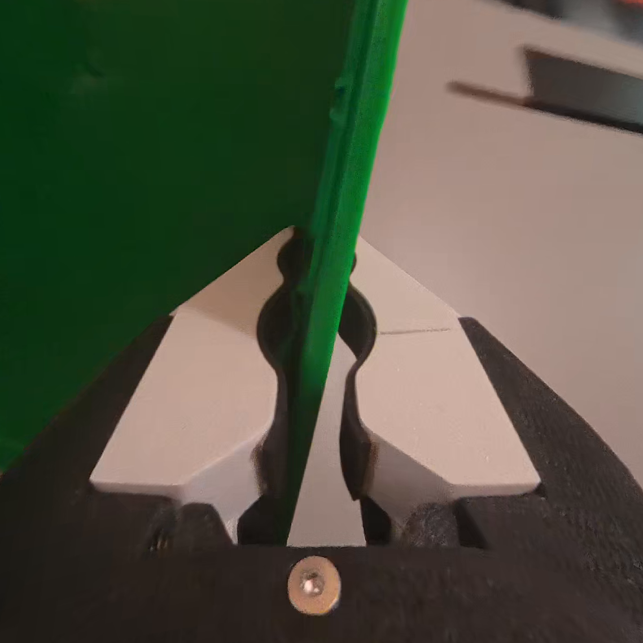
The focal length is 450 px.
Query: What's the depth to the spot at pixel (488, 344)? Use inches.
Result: The camera is 3.5 inches from the spot at pixel (488, 344).
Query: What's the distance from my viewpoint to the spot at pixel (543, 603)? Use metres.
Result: Close to 0.053 metres.
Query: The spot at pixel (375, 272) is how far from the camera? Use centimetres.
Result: Estimated at 10.9 centimetres.
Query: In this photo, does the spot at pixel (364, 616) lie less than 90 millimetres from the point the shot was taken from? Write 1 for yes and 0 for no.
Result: 1
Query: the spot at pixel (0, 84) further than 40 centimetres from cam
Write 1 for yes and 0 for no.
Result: 0
